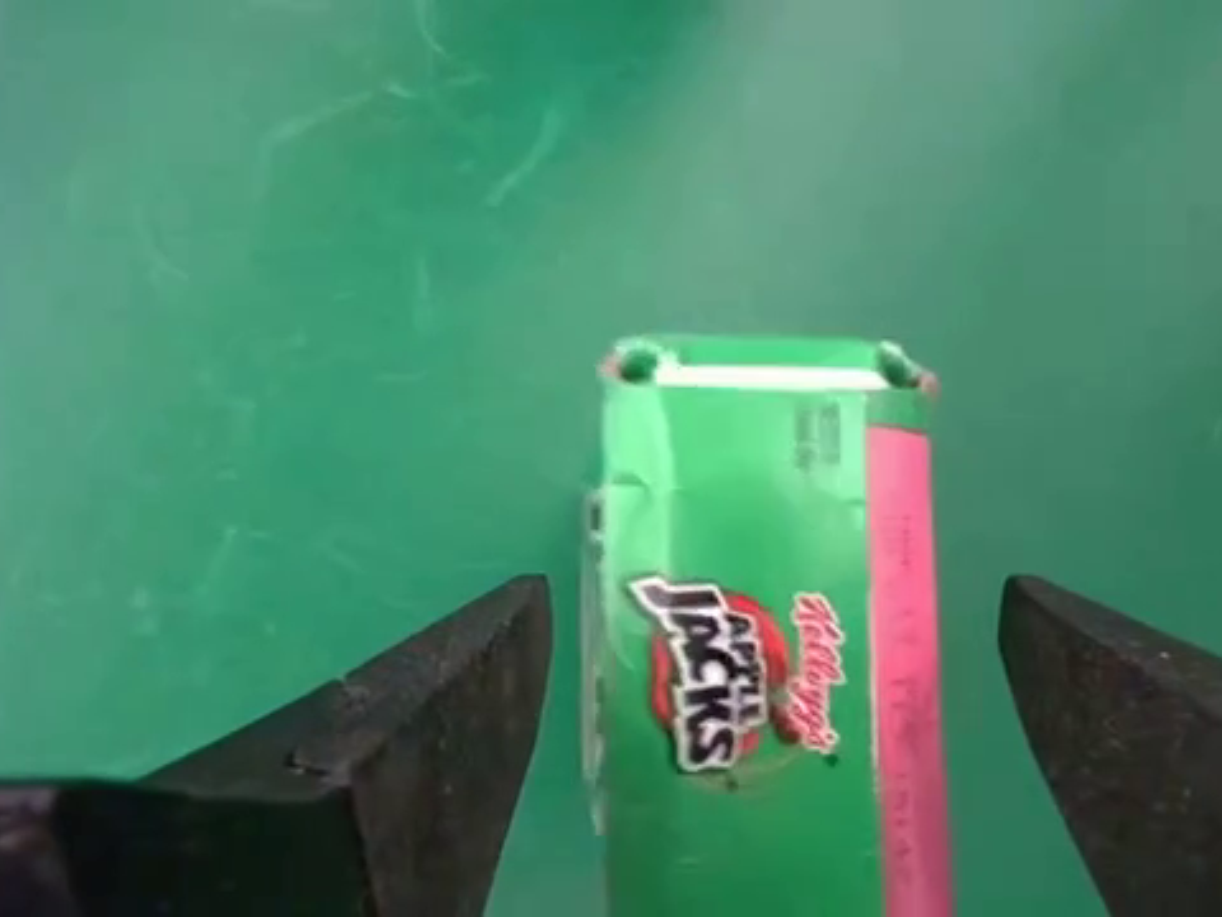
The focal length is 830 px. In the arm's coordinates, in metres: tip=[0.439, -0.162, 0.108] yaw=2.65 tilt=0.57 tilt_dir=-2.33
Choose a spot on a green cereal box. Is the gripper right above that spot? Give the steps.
Green cereal box: pixel (759, 612)
Spot straight below the gripper: (781, 610)
Error right in the picture ≈ -0.006 m
Error up in the picture ≈ -0.001 m
Picture right, in the arm's axes = (cos(yaw), sin(yaw)) = (cos(2.65), sin(2.65)) = (-0.882, 0.472)
Picture up, in the arm's axes = (-sin(yaw), cos(yaw)) = (-0.472, -0.882)
Move = error right · picture right + error up · picture up = -0.006 · (-0.882, 0.472) + (-0.001) · (-0.472, -0.882) = (0.006, -0.002) m
New position = tip + move = (0.439, -0.162) + (0.006, -0.002) = (0.445, -0.164) m
Distance to move = √(0.006² + (-0.002)²) = 0.006 m
Lined up (within 0.02 m)? 0.006 < 0.02, so yes
